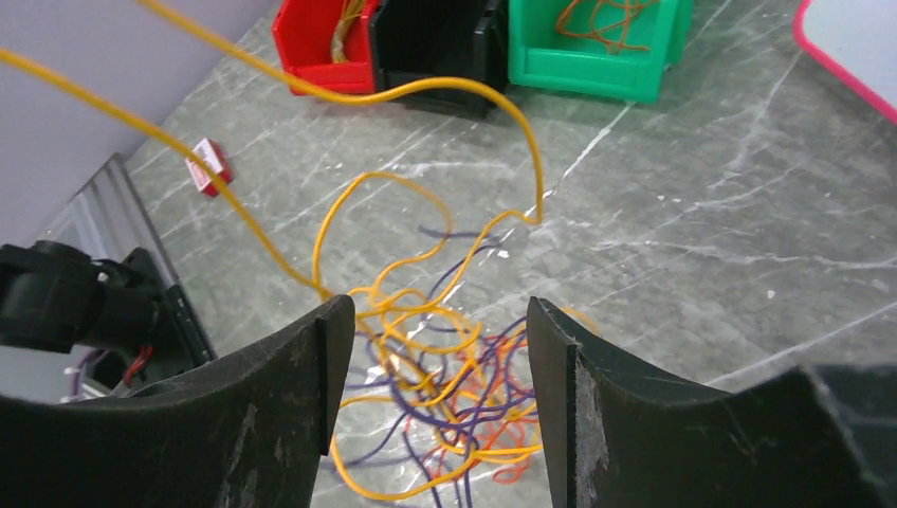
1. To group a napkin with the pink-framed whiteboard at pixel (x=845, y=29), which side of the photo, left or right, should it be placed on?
Right
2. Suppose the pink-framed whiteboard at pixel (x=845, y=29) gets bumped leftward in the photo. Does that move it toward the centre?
Yes
